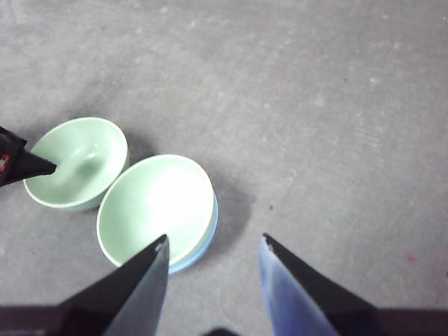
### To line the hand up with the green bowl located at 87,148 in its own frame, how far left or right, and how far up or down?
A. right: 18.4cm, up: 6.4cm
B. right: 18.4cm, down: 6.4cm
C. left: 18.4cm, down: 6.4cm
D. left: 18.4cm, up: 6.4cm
C. left: 18.4cm, down: 6.4cm

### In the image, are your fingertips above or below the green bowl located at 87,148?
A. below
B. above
A. below

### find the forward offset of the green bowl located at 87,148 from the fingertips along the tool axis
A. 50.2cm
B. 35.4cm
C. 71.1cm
B. 35.4cm

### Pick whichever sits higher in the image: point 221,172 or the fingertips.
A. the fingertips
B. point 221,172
B. point 221,172

